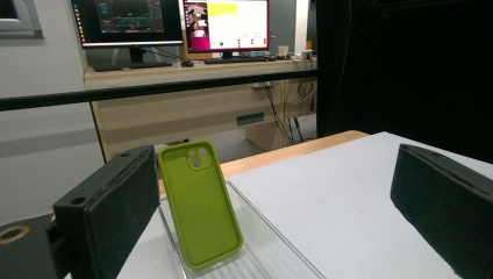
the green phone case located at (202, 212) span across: 8 centimeters.
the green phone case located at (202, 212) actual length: 15 centimeters.
